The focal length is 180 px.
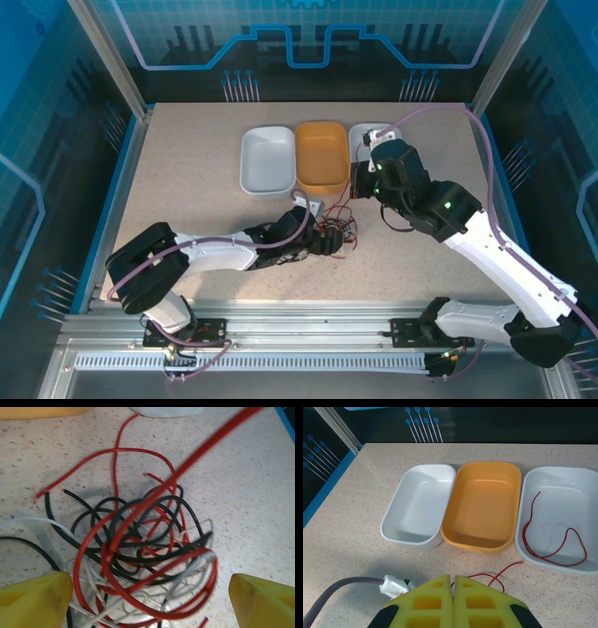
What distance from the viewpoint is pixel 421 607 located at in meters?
0.07

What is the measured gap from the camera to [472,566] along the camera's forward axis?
413 millimetres

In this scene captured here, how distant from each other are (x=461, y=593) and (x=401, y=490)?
47.6 centimetres

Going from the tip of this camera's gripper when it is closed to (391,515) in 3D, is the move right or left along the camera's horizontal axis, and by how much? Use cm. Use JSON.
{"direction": "left", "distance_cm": 15.9}

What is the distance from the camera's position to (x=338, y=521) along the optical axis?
0.59 meters

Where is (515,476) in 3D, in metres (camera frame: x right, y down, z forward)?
(0.163, -0.110, 0.458)

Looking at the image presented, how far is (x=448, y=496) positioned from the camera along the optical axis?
0.44 meters

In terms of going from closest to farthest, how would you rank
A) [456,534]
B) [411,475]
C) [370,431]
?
[456,534] → [411,475] → [370,431]

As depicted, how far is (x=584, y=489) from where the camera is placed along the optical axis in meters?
0.42

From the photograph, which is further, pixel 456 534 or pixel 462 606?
pixel 456 534

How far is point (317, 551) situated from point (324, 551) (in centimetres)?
2.8

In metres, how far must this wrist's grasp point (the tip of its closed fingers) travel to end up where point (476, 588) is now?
0.02

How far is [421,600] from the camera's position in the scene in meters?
0.07

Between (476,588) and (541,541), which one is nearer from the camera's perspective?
(476,588)

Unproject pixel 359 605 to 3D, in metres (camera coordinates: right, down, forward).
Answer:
(-0.221, 0.206, 0.428)

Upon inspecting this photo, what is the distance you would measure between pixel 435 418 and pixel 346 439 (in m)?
0.43

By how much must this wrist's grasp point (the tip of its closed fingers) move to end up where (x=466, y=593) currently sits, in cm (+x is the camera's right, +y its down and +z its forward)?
(0.5, -0.5, -2.1)

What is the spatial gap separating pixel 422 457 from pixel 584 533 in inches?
21.12

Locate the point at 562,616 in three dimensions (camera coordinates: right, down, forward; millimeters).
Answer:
(205, 180, 328)

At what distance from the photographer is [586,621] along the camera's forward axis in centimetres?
31.8

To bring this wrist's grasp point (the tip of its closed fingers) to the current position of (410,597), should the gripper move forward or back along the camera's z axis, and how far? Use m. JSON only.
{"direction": "back", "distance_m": 0.024}

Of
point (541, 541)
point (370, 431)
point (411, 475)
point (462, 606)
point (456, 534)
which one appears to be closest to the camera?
point (462, 606)

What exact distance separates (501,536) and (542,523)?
0.329 feet

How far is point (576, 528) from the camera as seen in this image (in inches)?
15.68

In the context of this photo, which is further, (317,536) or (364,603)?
(317,536)

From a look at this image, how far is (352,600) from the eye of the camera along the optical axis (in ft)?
1.44

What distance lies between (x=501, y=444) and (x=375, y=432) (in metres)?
0.50
